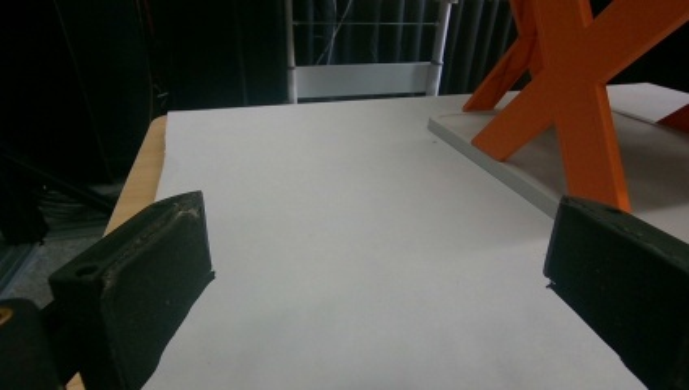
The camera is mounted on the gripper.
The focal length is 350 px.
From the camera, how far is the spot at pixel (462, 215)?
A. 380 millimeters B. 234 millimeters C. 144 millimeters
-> B. 234 millimeters
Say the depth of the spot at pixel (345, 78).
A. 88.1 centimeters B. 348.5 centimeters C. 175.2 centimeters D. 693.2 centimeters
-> C. 175.2 centimeters
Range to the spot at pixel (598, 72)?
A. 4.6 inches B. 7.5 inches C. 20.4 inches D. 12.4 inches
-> B. 7.5 inches
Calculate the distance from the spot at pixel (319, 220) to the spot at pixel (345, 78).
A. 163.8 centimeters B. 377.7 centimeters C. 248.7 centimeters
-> A. 163.8 centimeters
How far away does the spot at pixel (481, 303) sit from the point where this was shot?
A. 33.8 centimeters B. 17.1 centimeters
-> B. 17.1 centimeters
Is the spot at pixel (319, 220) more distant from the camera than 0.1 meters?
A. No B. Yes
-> B. Yes
